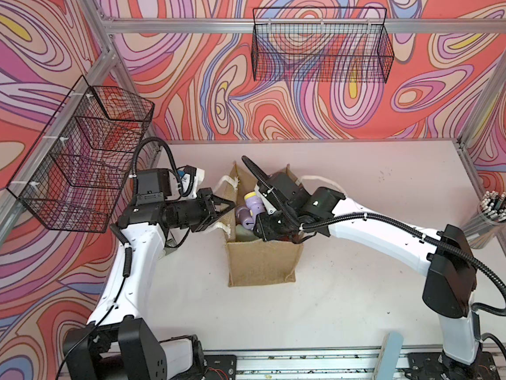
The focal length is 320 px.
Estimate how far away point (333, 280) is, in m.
0.895
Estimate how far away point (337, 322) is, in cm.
82.5
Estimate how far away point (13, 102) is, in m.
0.641
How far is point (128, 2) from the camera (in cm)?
87.3
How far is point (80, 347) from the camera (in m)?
0.389
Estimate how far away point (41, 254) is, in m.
0.715
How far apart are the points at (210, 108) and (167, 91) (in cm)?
15.0
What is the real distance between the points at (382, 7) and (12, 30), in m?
0.860
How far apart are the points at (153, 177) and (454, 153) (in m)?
1.048
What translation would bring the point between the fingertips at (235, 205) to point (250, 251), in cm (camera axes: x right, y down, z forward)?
4.4, 9.5, -6.1
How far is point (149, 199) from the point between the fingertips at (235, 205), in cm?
21.1
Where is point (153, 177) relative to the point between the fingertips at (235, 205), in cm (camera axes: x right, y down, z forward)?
-13.2, -7.2, -15.3
